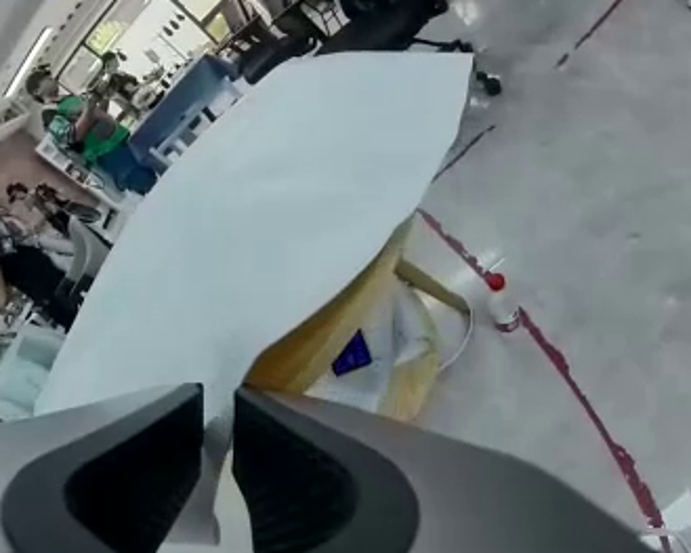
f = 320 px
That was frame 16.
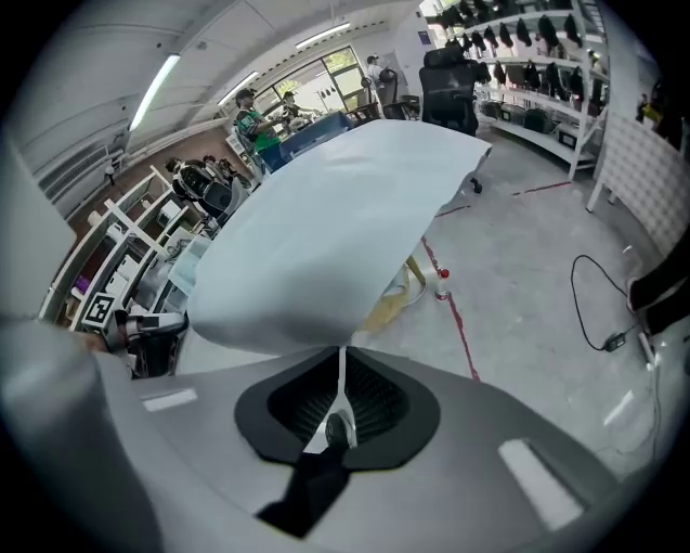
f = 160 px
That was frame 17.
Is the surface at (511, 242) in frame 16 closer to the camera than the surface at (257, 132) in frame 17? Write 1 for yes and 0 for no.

1

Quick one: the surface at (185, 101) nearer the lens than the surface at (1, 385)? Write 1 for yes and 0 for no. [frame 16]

0

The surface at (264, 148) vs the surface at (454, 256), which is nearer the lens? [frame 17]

The surface at (454, 256)

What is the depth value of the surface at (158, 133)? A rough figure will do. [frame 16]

6 feet

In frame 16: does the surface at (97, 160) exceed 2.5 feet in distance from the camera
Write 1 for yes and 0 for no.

1

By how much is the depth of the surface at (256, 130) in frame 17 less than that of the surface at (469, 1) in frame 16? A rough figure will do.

1 foot

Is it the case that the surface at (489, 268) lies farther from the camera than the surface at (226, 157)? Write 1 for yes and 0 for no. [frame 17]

0

